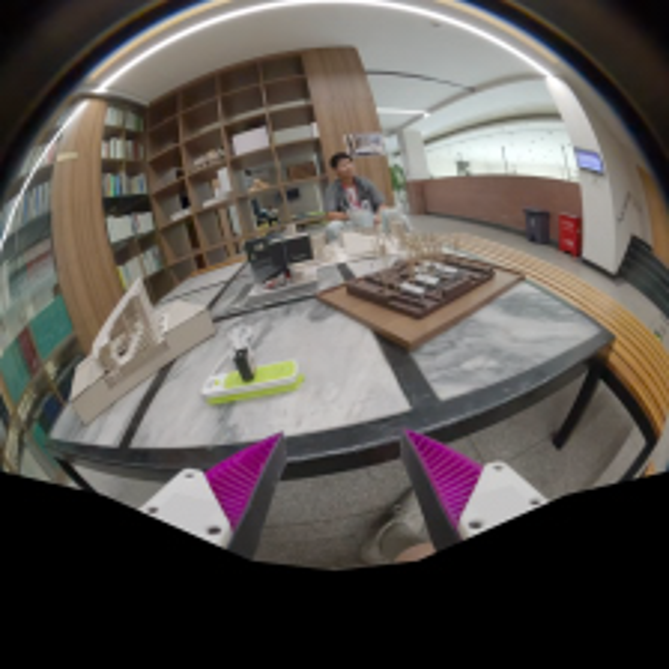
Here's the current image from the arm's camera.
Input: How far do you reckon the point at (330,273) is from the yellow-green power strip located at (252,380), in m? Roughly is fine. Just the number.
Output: 0.73
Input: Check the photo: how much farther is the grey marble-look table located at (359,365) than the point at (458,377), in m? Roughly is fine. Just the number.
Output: 0.09
